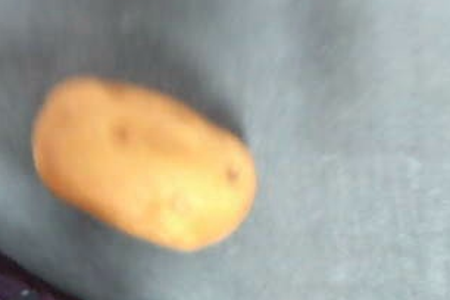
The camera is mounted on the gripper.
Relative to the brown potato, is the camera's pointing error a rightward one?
Yes.

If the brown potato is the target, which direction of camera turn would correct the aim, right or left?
Left.

